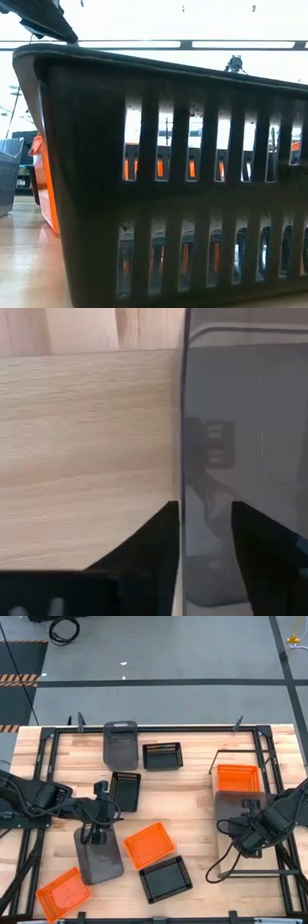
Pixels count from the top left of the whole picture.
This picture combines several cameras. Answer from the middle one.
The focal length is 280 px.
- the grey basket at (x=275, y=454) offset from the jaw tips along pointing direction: 7 centimetres
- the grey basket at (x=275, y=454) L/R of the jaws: right
